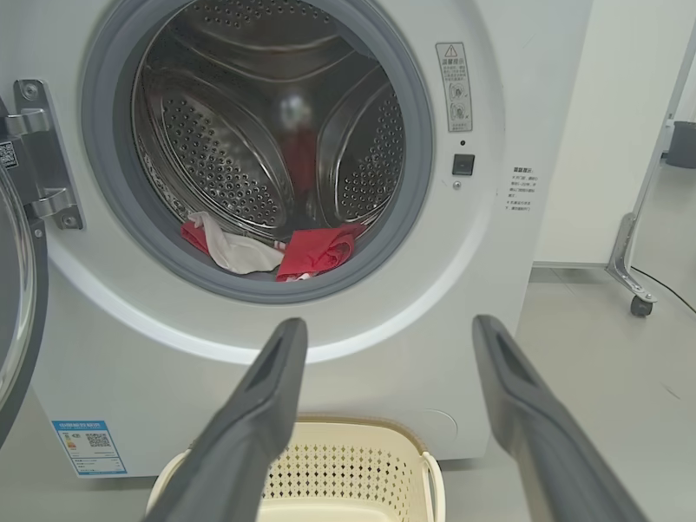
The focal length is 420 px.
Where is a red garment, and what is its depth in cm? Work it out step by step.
Position in the image: (318, 251)
Edge pixels: (315, 230), (325, 271)
Size in the image = sqrt((325 - 315)**2 + (271 - 230)**2) = 42 px
Physical size ~ 5.4 cm
Distance = focal length * physical size / size in the image = 420 * 5.4 / 42 = 54.0 cm
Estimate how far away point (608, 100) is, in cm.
106.0
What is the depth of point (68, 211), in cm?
42.5
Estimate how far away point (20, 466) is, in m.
0.602
